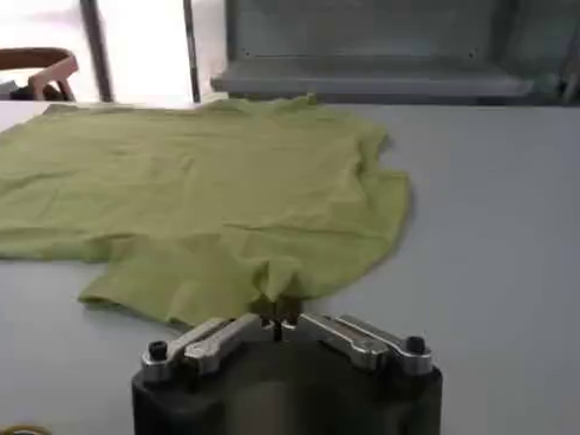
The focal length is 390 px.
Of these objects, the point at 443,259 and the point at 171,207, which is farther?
the point at 171,207

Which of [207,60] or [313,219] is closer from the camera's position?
[313,219]

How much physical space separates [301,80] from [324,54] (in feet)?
1.361

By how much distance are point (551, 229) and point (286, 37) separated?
134.4 cm

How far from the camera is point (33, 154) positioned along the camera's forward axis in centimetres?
45.1

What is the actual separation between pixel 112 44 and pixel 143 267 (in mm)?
1846

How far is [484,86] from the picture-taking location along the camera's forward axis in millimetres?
1105

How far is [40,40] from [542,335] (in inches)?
88.71

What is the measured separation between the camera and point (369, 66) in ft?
4.222

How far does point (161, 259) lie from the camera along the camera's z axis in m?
0.269

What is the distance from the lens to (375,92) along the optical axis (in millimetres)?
1127

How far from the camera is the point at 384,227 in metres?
0.312

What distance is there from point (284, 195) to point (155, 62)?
1.678m

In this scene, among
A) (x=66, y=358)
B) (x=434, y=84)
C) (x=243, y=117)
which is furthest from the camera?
(x=434, y=84)

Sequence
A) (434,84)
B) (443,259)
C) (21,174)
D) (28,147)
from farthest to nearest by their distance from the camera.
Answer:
(434,84), (28,147), (21,174), (443,259)

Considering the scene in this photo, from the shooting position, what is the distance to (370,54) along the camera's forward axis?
57.29 inches

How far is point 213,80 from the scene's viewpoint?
3.878 ft

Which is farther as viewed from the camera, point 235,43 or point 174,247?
point 235,43

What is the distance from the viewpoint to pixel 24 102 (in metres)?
0.679

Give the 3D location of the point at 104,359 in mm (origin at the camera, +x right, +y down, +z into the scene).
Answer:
(-99, 76, 200)

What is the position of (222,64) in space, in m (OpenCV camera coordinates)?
(-0.287, -0.646, 1.648)

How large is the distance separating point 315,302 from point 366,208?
0.396 feet

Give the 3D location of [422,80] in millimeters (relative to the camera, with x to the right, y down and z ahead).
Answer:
(363, -376, 1111)
